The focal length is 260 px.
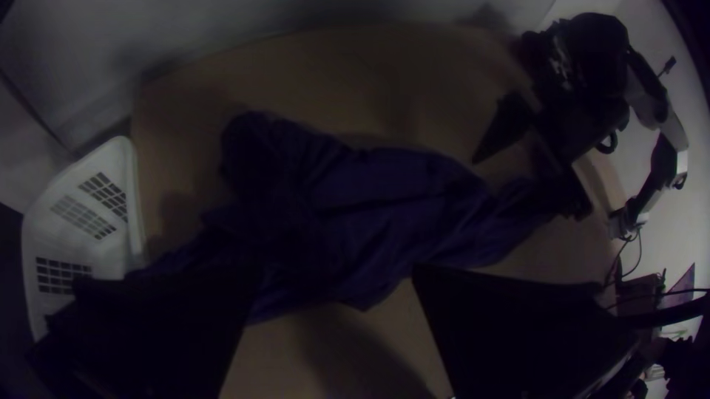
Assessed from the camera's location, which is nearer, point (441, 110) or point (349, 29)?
point (441, 110)

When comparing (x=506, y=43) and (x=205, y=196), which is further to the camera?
(x=506, y=43)

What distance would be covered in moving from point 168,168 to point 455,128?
44.6 centimetres

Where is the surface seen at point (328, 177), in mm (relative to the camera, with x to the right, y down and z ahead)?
(-9, -28, 268)

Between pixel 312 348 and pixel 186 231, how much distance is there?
0.205 metres

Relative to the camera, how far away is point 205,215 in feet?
0.780

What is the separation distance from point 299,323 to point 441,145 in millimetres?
315

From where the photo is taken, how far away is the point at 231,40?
0.478 meters

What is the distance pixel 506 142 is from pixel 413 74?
23.9cm

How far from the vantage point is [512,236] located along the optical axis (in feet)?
0.982

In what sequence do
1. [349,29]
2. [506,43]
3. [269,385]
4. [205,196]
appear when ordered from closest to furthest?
1. [269,385]
2. [205,196]
3. [349,29]
4. [506,43]

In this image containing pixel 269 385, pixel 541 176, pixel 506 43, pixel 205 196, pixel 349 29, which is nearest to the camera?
pixel 269 385

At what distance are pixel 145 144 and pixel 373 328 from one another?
0.417 meters

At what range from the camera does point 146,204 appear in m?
0.280

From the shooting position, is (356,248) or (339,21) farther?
(339,21)

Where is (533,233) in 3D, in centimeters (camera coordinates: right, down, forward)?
(32.5, 4.8, 32.8)

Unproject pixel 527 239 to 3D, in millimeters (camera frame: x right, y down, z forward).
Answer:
(307, 57, 324)

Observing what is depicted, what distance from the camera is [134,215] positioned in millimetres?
264

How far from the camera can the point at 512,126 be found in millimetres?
227

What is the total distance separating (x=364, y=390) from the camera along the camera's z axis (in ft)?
0.784

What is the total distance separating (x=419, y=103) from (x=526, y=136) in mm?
253

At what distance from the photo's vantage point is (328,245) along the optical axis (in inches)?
9.69

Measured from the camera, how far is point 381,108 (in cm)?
36.9
